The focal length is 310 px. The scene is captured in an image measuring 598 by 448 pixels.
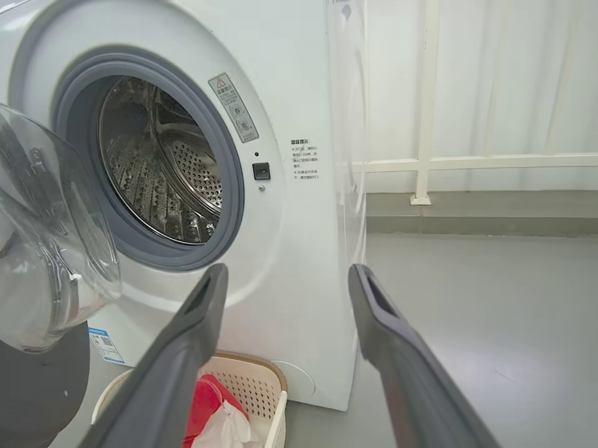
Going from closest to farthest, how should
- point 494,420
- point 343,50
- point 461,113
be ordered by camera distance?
1. point 343,50
2. point 494,420
3. point 461,113

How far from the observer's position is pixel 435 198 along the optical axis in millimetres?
1184

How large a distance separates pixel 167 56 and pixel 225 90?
79mm

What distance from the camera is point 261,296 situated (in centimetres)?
44.5

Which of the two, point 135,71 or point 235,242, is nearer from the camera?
point 135,71

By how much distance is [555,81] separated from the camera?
0.952m

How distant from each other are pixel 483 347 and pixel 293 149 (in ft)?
1.953

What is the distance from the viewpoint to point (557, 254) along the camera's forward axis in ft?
3.014

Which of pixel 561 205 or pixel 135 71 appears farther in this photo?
pixel 561 205

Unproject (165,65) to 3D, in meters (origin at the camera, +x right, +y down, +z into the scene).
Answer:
(-0.157, -0.187, 0.341)

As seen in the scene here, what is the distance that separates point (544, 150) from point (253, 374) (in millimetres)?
1149

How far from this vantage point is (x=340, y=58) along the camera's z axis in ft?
1.089

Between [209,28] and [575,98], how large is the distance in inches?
45.90

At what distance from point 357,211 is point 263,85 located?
30.7 cm

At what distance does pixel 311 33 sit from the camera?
0.922 feet

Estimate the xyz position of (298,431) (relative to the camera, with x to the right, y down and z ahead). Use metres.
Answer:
(-0.003, 0.351, 0.514)

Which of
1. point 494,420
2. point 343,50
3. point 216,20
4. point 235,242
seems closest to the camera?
point 216,20

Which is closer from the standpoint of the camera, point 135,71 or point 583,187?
point 135,71

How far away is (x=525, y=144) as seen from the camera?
1049mm

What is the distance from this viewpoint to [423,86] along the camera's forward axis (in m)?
0.964

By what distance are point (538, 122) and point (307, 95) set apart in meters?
1.055

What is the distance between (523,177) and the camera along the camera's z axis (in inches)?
44.76

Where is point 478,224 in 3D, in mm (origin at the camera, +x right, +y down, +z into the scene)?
(618, 2, 1098)
